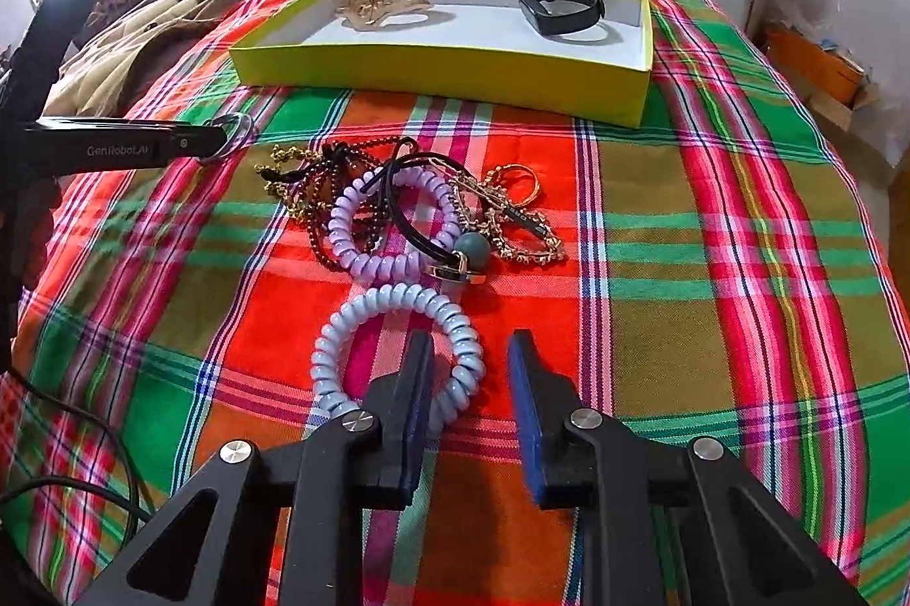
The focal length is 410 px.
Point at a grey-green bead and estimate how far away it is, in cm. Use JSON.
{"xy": [471, 244], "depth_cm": 14.2}
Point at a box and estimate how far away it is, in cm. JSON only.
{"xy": [475, 31], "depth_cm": 26.0}
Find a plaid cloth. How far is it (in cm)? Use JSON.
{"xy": [723, 294], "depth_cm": 12.9}
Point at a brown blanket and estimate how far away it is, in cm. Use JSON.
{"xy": [154, 42], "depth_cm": 41.1}
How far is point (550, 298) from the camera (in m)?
0.138
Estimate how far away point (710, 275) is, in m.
0.135
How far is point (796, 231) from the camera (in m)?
0.140
